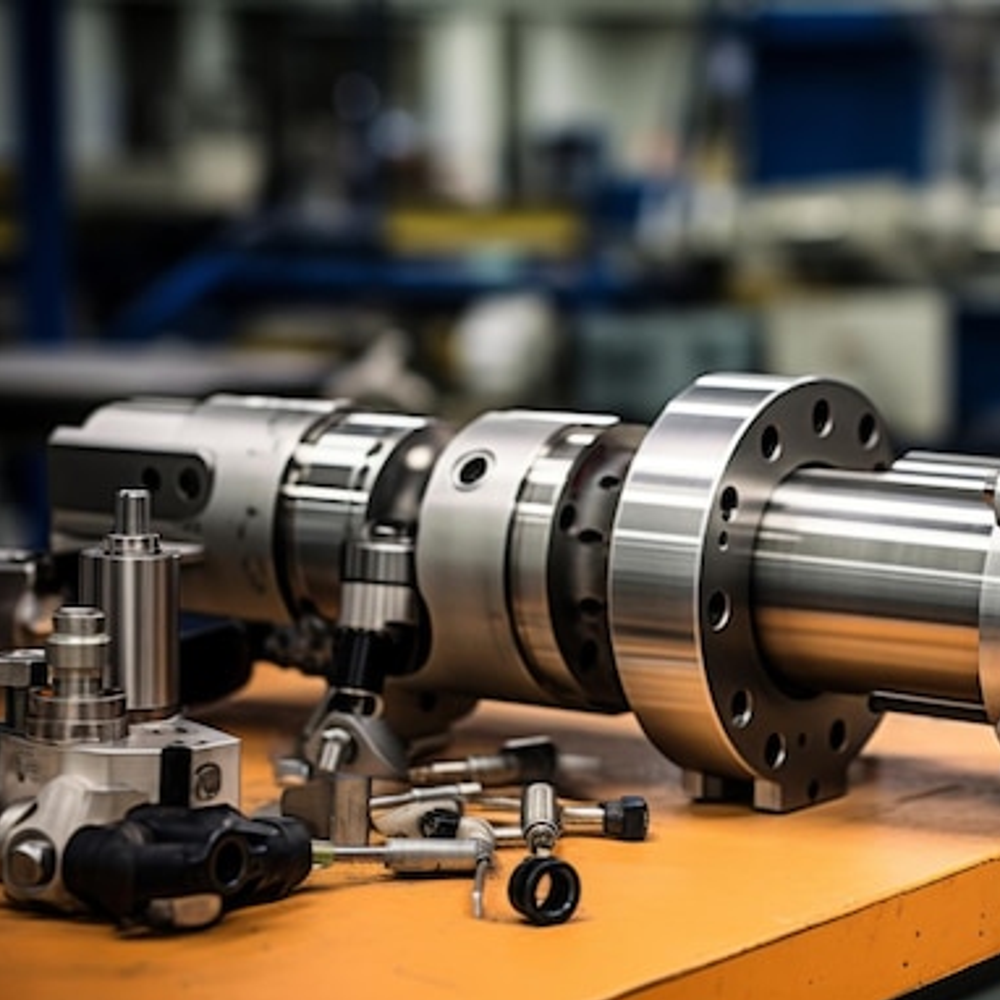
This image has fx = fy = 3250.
straight-line distance the point at (1,935) to the circular flange at (713,585): 0.41m.
closer to camera (the point at (1,935) vs the point at (893,519)): The point at (1,935).
estimated depth of the circular flange at (713,585): 1.70m.
the point at (229,595) z-depth: 1.91m.
depth reading for the point at (242,428): 1.92m.
